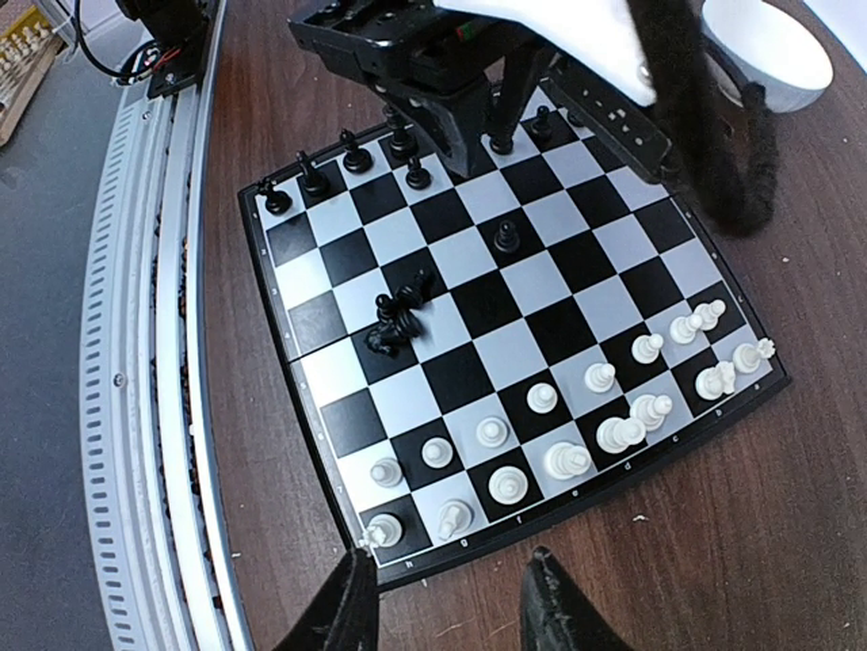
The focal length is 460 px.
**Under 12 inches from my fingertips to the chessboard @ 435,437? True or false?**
True

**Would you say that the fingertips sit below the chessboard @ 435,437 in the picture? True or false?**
True

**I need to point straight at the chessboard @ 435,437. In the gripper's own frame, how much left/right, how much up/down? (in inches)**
0.2 to the left / 2.6 down

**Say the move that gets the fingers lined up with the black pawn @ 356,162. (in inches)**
2.3 to the left / 2.7 up

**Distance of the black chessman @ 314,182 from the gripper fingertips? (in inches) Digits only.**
10.4

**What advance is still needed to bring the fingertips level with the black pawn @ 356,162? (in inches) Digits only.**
9.6

